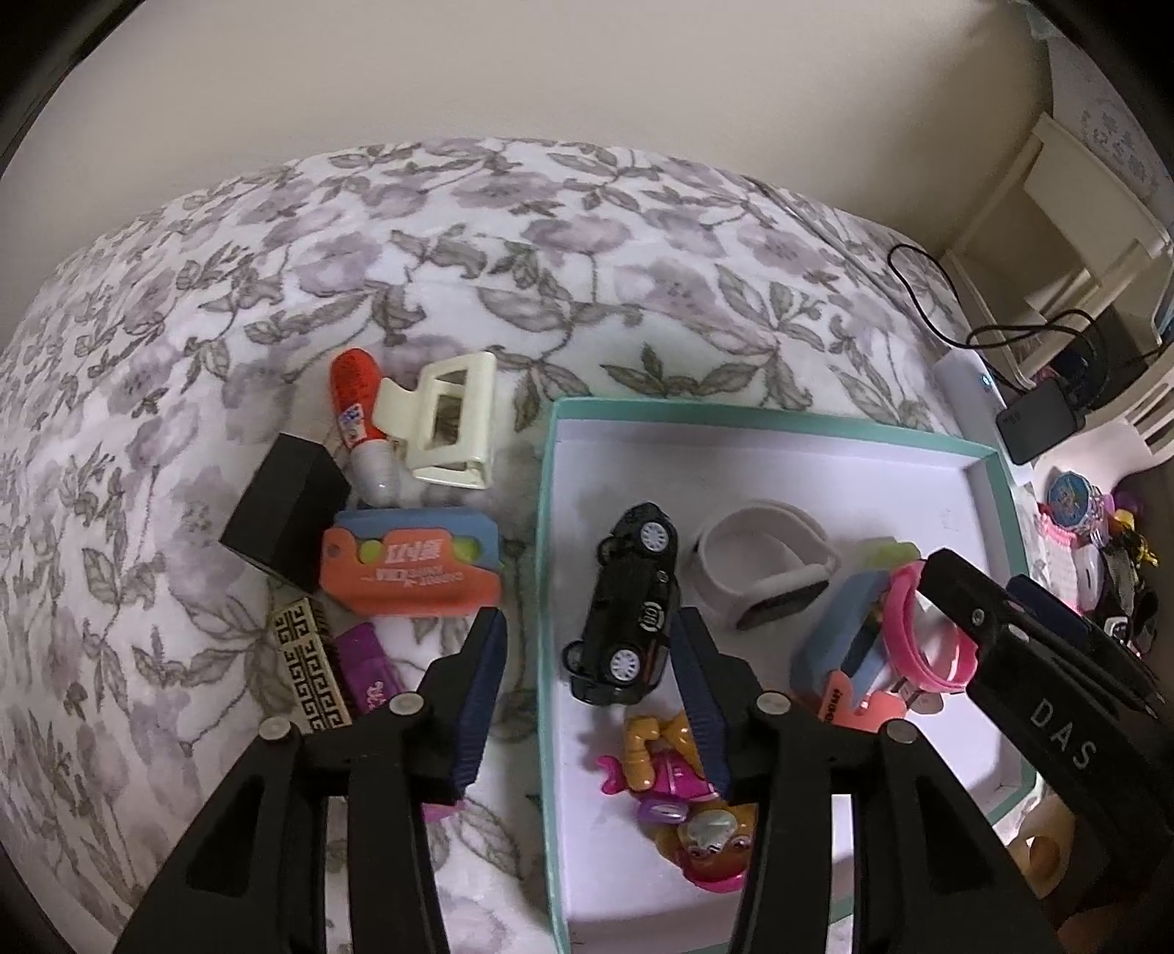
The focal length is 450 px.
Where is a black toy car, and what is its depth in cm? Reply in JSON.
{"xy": [617, 660], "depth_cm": 13.4}
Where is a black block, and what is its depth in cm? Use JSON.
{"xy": [291, 501], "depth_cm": 13.7}
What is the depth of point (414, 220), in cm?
24.5
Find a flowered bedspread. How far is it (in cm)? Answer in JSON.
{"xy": [764, 326], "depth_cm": 24.2}
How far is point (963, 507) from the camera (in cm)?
21.7
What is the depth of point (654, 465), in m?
0.197
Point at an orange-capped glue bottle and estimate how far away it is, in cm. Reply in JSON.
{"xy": [356, 376], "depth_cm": 17.6}
